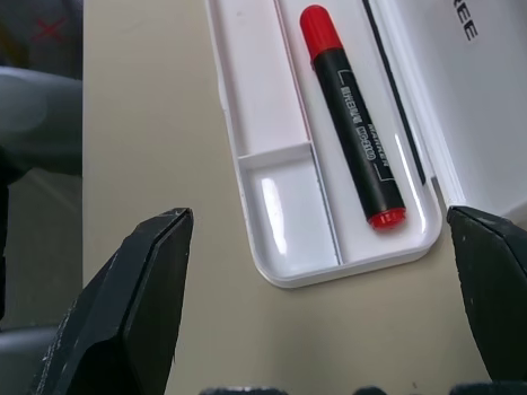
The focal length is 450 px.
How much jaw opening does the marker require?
0.7 in
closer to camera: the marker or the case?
The marker
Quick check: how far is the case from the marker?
3.3 in
